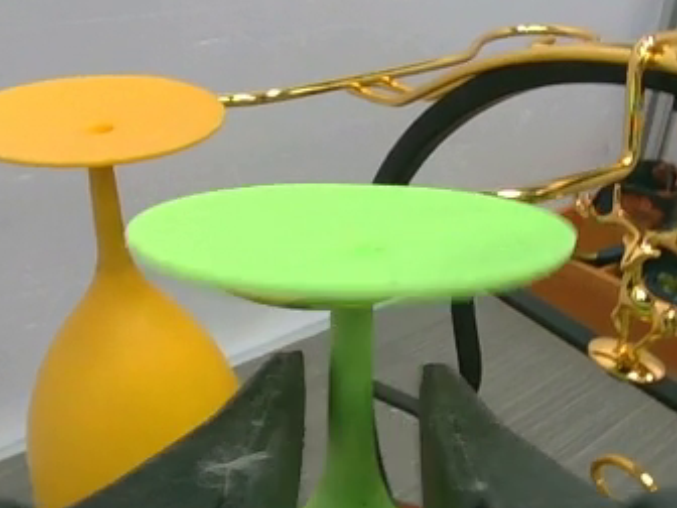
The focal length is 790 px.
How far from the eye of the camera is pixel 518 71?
231 millimetres

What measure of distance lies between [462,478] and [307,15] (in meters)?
0.455

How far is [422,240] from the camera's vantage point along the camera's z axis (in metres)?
0.136

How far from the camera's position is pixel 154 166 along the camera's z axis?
48.3cm

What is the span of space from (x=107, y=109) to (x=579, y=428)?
381 millimetres

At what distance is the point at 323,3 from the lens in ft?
1.680

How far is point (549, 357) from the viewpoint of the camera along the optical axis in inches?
22.65

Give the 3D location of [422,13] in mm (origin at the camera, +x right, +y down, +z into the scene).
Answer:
(60, -171, 568)

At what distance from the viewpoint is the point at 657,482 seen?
1.517 ft

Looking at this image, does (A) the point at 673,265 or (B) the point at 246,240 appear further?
(A) the point at 673,265

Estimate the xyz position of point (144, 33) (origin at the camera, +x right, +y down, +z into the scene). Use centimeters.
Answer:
(-10.7, -12.2, 44.6)

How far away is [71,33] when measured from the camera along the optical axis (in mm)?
421

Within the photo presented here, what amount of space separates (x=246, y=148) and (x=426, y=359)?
0.641 ft

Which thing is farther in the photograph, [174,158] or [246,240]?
[174,158]

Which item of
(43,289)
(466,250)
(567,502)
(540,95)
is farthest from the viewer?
(540,95)

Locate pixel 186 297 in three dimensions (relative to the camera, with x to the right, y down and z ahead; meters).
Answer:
(-0.102, 0.030, 0.540)

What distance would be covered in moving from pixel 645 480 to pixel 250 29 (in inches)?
14.04

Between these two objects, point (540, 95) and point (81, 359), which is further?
point (540, 95)

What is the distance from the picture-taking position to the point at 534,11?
25.36 inches

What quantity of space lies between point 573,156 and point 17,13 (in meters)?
0.532

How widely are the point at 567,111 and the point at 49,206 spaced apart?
1.570ft

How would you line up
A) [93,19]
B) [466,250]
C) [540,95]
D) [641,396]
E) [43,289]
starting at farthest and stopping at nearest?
1. [540,95]
2. [641,396]
3. [43,289]
4. [93,19]
5. [466,250]

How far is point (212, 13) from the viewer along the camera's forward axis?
0.467m
